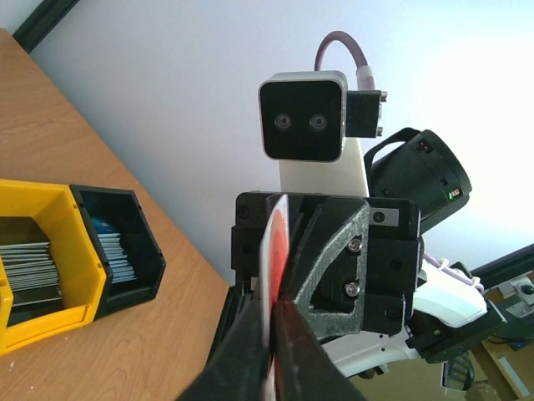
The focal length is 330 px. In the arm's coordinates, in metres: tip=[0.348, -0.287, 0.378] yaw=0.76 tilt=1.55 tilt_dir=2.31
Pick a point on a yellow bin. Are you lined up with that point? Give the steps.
Yellow bin: pixel (48, 204)
Where the gripper would land if it went straight down: below the image
Gap right in the image ~ -0.080 m
Gap up in the image ~ 0.315 m
Image right, in the arm's axes = (cos(yaw), sin(yaw)) = (cos(0.76), sin(0.76)) = (0.725, 0.689)
Image up, in the arm's axes = (-sin(yaw), cos(yaw)) = (-0.689, 0.725)
Move = gap right * image right + gap up * image up = -0.080 * (0.725, 0.689) + 0.315 * (-0.689, 0.725) = (-0.275, 0.173) m
Goal = tip + move = (0.348, -0.287) + (-0.275, 0.173) = (0.073, -0.114) m
Distance to move = sqrt((-0.275)**2 + 0.173**2) = 0.325 m
Lined up (within 0.02 m)? 0.325 >= 0.02, so no
